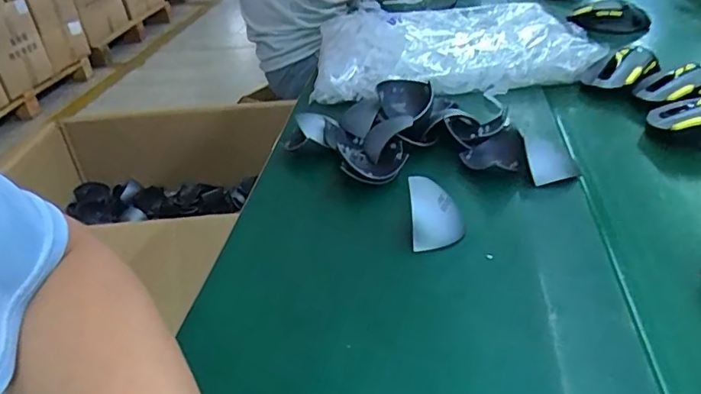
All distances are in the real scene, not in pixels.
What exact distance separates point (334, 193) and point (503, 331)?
22.8 centimetres

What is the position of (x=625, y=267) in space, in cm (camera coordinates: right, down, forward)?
(19.4, 5.0, 37.6)

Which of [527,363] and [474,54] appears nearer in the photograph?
[527,363]

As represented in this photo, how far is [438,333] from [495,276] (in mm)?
64

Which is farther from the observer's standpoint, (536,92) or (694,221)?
(536,92)

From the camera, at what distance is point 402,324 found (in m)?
0.356

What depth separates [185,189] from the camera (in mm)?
1062

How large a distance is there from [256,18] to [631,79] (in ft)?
3.175

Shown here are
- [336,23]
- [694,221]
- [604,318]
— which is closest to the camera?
[604,318]

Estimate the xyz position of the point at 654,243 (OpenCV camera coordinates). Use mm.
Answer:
(225, 35, 393)

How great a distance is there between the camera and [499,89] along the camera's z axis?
2.067ft

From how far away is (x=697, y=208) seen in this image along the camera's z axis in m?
0.424

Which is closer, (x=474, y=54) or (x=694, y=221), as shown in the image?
(x=694, y=221)

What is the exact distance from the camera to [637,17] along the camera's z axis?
78.0cm

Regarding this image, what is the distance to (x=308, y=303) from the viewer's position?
40.1 centimetres

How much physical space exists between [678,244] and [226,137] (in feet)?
2.749

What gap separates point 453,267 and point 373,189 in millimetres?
129

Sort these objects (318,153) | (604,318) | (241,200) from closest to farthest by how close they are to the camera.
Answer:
(604,318)
(318,153)
(241,200)

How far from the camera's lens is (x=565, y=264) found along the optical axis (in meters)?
0.369

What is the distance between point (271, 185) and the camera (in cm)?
52.9

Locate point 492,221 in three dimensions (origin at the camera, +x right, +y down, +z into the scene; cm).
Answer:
(11.7, 2.0, 43.6)

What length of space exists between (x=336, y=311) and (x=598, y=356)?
17.4cm

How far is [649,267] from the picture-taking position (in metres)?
0.376
